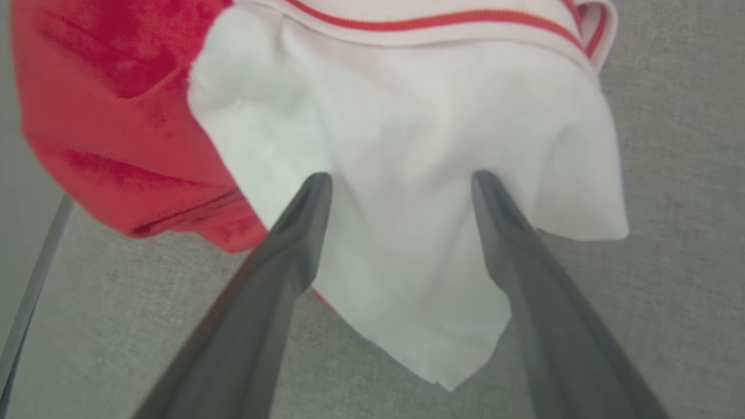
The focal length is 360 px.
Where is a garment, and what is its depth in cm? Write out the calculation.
Pixel: (383, 50)
Edges: (32, 148), (616, 148)
Size in pixels = 616 - 32 = 584 px
Real size ≈ 18.0 cm
Distance = focal length · real size / size in pixels = 360 · 18.0 / 584 = 11.1 cm
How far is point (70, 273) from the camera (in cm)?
17.4
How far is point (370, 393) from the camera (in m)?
0.133
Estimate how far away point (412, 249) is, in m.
0.109
